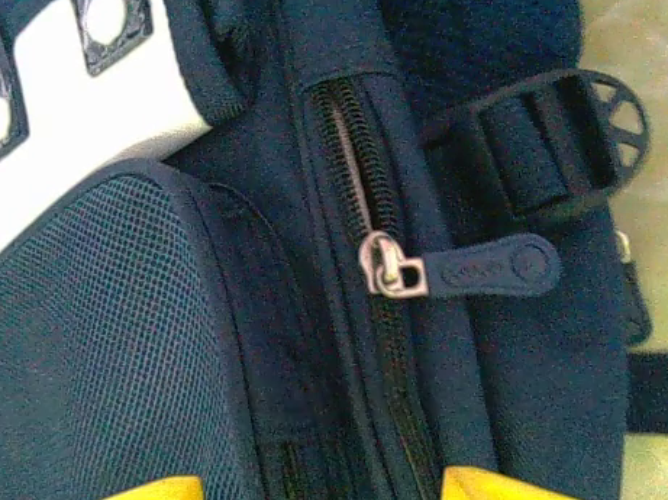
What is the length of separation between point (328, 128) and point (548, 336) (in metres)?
0.07

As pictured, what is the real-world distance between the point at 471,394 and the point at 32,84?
0.16 m

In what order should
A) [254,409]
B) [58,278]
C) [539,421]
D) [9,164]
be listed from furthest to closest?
[9,164], [58,278], [539,421], [254,409]

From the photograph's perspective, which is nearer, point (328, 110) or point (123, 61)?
point (328, 110)

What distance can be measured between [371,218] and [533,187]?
38 millimetres

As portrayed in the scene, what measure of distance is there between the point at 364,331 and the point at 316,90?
0.06 m

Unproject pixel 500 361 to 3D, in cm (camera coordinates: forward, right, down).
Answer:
(13.3, 3.9, 2.6)

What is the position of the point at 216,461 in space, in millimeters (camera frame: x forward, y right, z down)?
(116, -25, 45)

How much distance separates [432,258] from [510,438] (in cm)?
5.0

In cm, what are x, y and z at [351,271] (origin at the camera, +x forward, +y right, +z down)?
(12.2, 0.4, 0.5)

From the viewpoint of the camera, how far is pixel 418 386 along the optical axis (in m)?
0.12

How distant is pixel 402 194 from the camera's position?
0.411 feet

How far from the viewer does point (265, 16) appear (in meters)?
0.14

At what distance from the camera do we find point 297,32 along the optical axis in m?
0.13

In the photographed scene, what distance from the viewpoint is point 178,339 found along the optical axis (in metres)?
0.13

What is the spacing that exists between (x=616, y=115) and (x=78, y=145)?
16.3cm

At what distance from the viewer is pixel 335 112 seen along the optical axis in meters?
0.13

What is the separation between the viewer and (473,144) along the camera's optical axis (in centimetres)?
13.2

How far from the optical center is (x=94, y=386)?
0.476ft

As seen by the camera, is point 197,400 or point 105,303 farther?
point 105,303

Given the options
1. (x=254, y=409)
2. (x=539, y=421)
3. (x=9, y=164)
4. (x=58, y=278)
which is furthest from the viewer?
(x=9, y=164)

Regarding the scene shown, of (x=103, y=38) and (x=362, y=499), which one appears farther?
(x=103, y=38)

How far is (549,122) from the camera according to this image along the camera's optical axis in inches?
5.06
